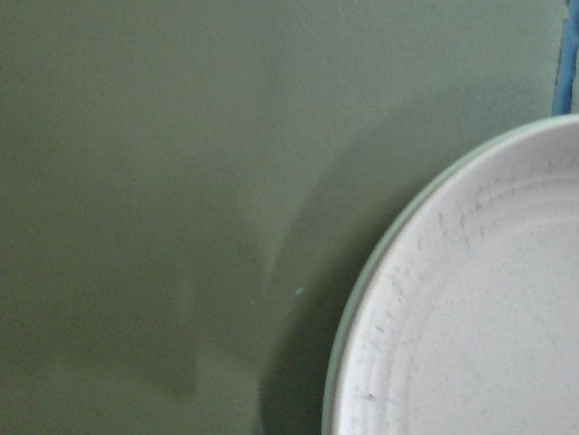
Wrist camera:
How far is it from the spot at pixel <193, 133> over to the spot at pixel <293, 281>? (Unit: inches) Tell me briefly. About 2.6 inches, straight-line.
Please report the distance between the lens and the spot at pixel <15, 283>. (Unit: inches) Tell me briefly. Its depth is about 7.1 inches.
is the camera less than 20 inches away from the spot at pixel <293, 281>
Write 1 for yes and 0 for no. 1
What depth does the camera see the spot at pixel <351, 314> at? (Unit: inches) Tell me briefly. Maybe 7.5 inches.
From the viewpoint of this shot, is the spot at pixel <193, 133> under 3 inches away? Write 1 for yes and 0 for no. 0
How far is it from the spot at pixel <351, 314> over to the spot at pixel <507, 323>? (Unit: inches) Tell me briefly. Approximately 2.8 inches.
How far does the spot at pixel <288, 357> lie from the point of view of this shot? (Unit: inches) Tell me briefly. I'd estimate 7.9 inches.
